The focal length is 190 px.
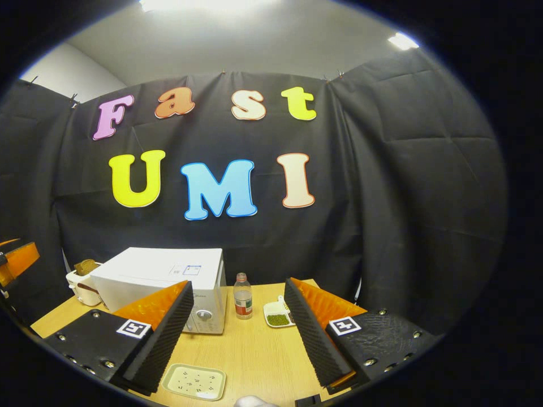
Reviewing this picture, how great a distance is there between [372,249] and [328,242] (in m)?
0.245

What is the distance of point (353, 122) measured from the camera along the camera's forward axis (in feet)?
2.822

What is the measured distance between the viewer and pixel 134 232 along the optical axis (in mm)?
701

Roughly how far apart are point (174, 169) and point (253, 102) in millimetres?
592

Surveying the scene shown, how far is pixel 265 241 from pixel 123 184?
2.612 feet

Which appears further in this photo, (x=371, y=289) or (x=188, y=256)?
(x=371, y=289)

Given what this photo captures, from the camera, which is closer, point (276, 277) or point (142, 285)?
point (142, 285)

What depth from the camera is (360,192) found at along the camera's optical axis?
2.801ft

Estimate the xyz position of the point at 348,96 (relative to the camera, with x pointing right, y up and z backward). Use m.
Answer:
(0.512, 0.735, -0.857)

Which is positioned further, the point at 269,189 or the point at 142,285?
the point at 269,189

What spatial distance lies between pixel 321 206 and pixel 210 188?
56.1cm

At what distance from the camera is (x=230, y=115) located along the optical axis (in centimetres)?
81.6

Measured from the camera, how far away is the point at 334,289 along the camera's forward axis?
90.0cm

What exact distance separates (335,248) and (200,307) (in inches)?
29.32

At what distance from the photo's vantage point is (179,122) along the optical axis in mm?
749

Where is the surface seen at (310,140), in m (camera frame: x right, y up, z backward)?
(0.221, 0.381, -0.911)

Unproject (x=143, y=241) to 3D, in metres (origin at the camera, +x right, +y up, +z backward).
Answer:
(-0.628, -0.218, -0.716)

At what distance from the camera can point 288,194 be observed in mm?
876

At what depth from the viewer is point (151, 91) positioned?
0.690 meters

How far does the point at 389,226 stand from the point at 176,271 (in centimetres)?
88.5

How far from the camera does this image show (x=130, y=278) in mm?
339
